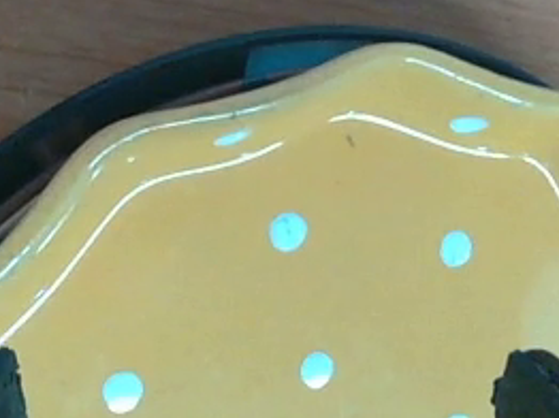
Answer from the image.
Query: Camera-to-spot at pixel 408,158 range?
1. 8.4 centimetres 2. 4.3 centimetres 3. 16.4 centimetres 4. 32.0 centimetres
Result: 3.
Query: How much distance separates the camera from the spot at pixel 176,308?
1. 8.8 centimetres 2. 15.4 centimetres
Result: 2.
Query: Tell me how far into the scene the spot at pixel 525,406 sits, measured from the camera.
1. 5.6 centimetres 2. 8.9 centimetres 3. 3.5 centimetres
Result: 2.
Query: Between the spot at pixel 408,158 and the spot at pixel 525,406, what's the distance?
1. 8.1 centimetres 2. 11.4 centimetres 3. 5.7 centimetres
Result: 1.
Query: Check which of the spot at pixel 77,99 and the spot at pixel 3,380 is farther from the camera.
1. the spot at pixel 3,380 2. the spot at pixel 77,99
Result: 2.
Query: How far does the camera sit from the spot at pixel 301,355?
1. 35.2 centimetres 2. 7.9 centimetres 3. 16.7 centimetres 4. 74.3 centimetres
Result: 3.
